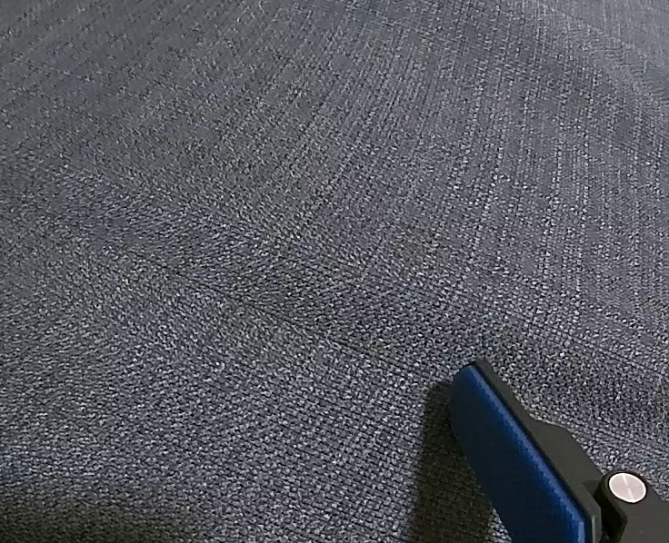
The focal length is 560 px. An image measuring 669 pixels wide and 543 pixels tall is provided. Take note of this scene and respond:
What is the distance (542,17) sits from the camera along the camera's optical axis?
200mm

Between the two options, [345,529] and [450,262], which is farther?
[450,262]

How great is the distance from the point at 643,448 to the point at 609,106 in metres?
0.12

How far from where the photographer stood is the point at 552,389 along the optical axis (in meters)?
0.12

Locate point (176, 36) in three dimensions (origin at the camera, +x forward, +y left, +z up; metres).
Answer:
(0.161, 0.048, 0.074)

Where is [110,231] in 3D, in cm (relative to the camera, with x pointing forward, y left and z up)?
(12.3, 5.2, 0.9)

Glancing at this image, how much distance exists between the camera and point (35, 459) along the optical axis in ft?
0.31

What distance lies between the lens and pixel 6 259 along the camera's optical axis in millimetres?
114

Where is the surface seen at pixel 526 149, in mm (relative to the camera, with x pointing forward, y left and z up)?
(161, -59, 35)

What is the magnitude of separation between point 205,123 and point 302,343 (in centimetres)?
6.7

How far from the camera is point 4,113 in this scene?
0.14 meters

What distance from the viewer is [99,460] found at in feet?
0.32

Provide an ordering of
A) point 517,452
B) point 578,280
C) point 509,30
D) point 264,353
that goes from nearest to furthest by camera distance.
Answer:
point 517,452
point 264,353
point 578,280
point 509,30

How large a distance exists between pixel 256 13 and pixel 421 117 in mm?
67

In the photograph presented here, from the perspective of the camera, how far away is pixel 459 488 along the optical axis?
0.355ft

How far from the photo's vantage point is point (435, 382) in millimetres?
119

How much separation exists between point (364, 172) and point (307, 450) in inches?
2.85

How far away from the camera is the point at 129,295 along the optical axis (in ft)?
0.38

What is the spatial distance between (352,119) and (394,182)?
0.94 inches

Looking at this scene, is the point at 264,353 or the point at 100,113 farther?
the point at 100,113

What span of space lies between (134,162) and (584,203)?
0.13m

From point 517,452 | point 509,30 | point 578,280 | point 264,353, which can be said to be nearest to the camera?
point 517,452

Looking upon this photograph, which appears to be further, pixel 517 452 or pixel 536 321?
pixel 536 321
